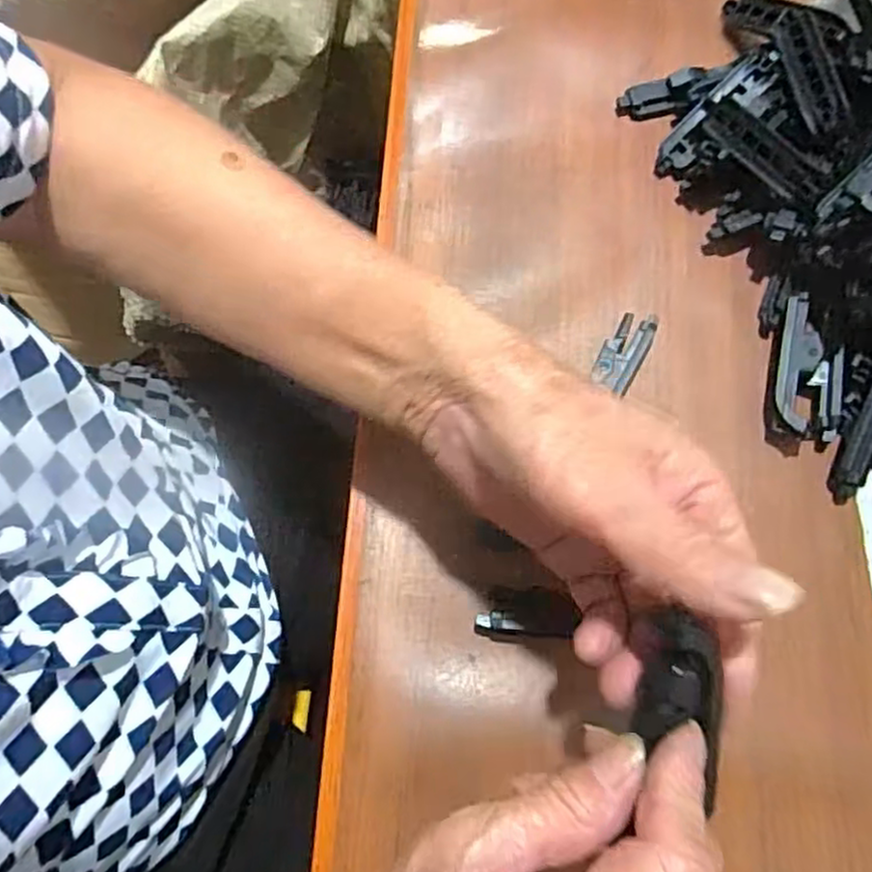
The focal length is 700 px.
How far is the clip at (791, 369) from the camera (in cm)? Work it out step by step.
Endpoints: (805, 299), (781, 422)
Real size ≈ 5.8 cm
Apparent size = sqrt((805 - 781)^2 + (422 - 299)^2) = 125 px
Distance = focal length * real size / apparent size = 700 * 5.8 / 125 = 32.5 cm
